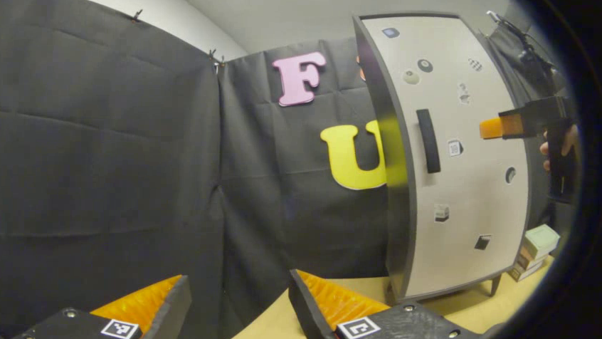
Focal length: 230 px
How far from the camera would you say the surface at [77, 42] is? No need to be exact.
369 mm.

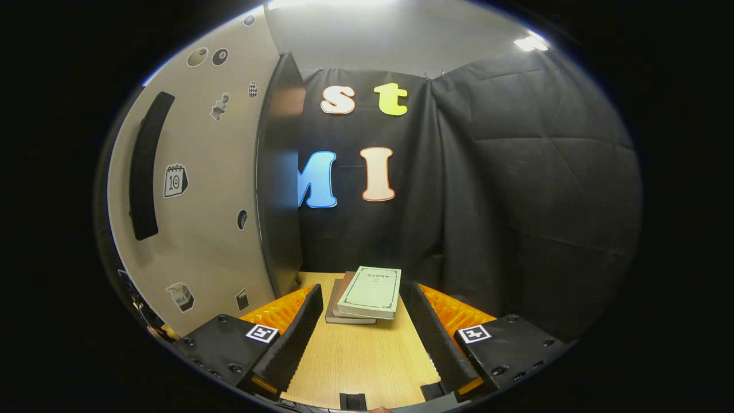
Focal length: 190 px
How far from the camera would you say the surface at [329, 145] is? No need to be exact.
845 mm.

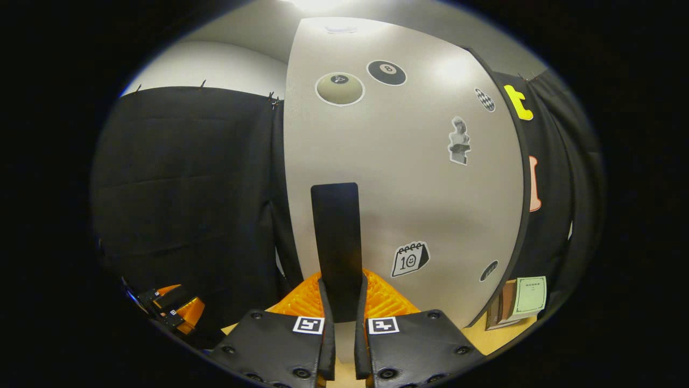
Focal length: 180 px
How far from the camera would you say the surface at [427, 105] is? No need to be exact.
146 mm.

